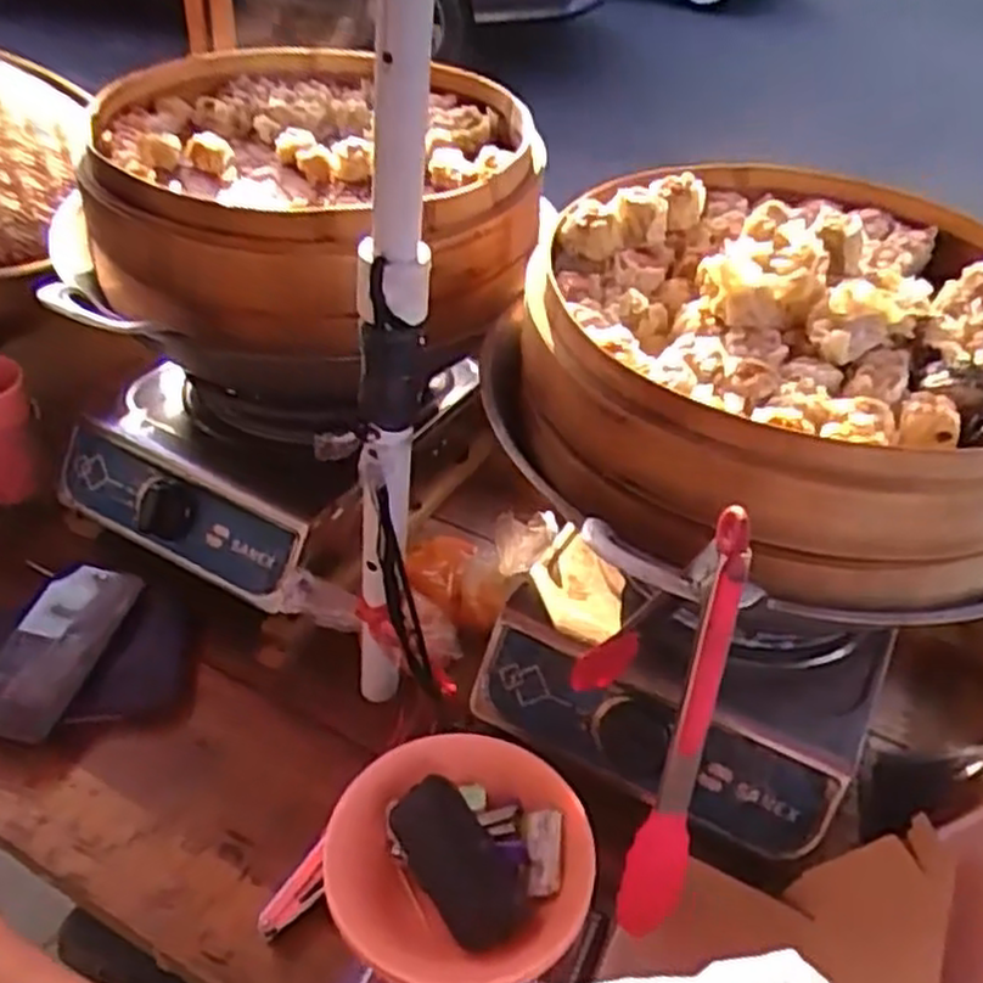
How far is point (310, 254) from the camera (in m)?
0.754
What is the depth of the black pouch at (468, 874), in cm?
61.4
